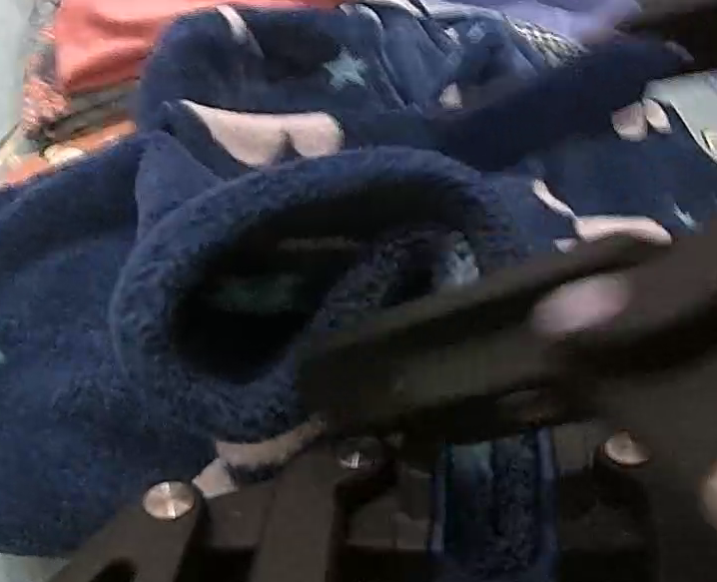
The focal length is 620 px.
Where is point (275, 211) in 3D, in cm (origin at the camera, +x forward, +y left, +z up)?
(9.1, 1.3, 1.2)

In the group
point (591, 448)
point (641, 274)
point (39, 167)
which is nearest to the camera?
point (641, 274)

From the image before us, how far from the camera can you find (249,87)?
288mm

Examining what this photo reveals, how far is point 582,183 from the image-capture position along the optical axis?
32.8 centimetres

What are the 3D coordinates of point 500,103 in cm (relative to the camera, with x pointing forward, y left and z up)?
(12.9, -3.1, 4.2)

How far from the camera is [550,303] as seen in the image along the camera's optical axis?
0.203 feet

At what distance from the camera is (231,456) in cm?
9.3

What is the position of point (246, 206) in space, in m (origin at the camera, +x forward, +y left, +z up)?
(0.090, 0.017, 0.012)

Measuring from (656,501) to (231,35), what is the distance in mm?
275

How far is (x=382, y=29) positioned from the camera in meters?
0.355

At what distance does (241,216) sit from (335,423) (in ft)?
0.107

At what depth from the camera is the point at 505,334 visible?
0.214ft

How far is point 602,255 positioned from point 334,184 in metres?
0.044

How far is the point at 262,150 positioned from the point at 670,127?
318 mm

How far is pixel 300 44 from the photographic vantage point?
312 mm

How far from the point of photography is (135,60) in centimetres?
31.8

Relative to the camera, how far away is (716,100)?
2.403 feet

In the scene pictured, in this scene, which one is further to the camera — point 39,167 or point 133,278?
point 39,167

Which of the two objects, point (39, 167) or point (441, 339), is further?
point (39, 167)

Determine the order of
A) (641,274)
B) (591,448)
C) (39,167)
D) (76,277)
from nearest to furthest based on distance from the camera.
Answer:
(641,274) < (591,448) < (76,277) < (39,167)

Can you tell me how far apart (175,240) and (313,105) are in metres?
0.215

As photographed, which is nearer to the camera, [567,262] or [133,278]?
[567,262]

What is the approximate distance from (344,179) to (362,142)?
19.5 centimetres
